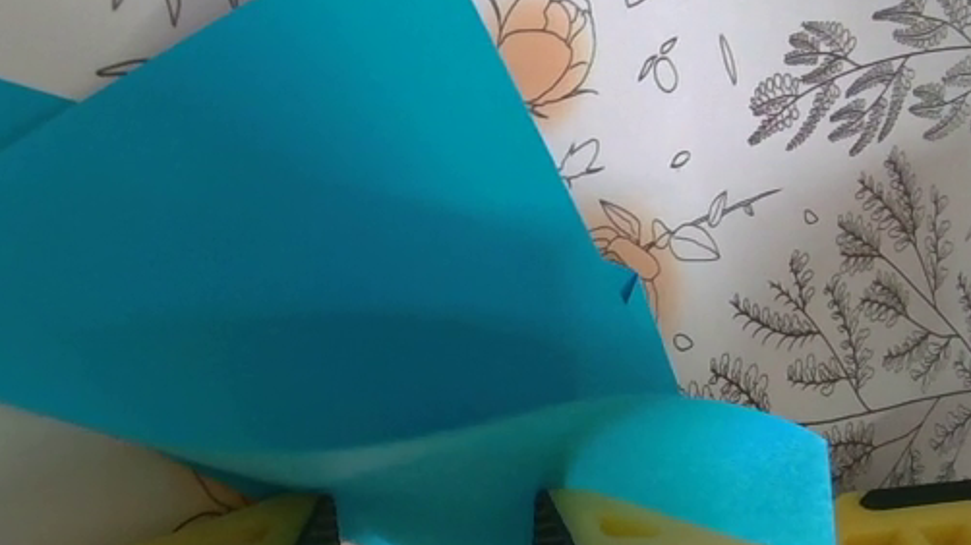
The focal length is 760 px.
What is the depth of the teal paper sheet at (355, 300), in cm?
9.3
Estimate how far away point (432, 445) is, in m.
0.095
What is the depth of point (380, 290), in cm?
9.1
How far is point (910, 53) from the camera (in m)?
0.148
